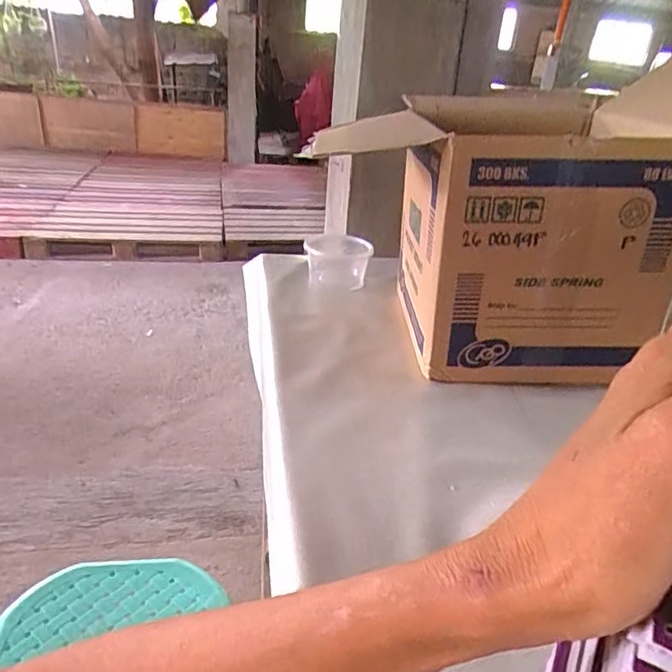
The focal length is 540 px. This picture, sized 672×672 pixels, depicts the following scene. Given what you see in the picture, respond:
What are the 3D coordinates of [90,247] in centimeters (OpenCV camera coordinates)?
(-117.7, -42.4, 258.9)

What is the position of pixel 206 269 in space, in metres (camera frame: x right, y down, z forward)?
(-0.636, -0.327, 2.658)

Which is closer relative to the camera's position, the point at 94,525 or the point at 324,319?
the point at 324,319

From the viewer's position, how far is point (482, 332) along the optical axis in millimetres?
625

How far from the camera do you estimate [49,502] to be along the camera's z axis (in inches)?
56.34

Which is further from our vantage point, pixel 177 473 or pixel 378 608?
pixel 177 473

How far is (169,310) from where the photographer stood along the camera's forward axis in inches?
91.78

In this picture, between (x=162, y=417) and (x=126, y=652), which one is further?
(x=162, y=417)

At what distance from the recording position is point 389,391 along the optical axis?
633mm

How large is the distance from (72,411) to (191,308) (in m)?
0.720

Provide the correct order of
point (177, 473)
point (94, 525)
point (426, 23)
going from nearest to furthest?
point (426, 23) → point (94, 525) → point (177, 473)

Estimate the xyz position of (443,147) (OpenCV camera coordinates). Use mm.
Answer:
(107, -186, 533)

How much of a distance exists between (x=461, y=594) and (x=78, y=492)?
1566mm

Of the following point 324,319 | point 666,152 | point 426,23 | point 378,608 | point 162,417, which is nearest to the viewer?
point 378,608

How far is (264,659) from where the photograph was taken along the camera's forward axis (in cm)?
18.3

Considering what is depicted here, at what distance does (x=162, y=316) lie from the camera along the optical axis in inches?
89.54

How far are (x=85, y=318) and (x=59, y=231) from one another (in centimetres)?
62.7

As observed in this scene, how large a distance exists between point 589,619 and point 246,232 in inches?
111.85

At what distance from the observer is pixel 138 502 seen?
1465mm

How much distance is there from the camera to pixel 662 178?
538mm

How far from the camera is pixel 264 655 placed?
0.601 feet

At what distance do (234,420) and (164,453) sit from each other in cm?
24.4

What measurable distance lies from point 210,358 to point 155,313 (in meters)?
0.377
